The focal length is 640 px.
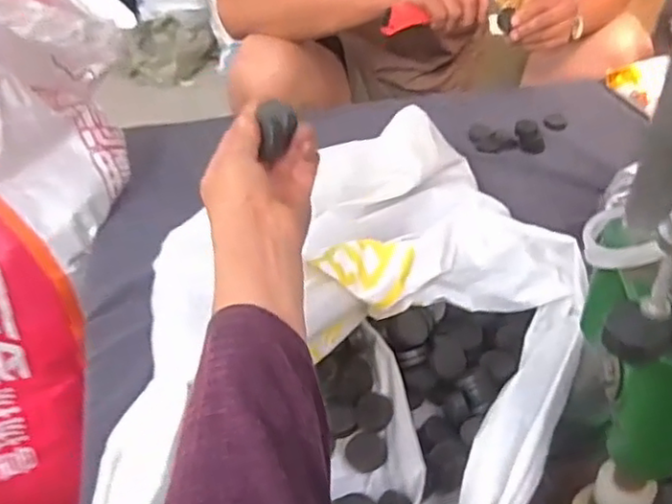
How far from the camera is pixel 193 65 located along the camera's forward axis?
7.959ft

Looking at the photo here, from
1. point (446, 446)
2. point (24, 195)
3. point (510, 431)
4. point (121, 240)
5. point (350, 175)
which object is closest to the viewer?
point (510, 431)

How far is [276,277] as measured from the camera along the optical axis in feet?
1.371

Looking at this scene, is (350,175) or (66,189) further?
(66,189)

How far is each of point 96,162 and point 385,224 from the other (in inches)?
14.58

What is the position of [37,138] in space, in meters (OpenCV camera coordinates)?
(-0.305, -0.111, 0.766)

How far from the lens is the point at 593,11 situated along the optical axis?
107.6 centimetres

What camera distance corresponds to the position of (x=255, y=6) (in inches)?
40.13

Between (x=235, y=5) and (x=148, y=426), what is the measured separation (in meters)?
0.734

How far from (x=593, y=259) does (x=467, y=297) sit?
0.585 feet

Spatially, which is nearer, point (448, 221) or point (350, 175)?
point (448, 221)

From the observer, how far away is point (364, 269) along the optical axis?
509mm

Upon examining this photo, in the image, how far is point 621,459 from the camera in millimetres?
355

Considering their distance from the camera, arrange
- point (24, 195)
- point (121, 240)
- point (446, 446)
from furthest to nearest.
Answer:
point (121, 240), point (24, 195), point (446, 446)

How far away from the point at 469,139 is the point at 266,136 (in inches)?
19.59

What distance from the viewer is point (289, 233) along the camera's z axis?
449 mm

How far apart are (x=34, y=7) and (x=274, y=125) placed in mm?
337

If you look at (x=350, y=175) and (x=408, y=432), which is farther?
(x=350, y=175)

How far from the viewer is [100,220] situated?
802 millimetres

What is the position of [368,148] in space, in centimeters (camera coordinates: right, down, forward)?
(3.7, -9.9, 67.1)

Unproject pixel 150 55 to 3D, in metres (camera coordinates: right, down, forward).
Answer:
(-0.580, -0.619, 2.358)

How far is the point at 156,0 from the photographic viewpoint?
2.610 metres

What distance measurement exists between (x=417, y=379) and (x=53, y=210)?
0.460 m
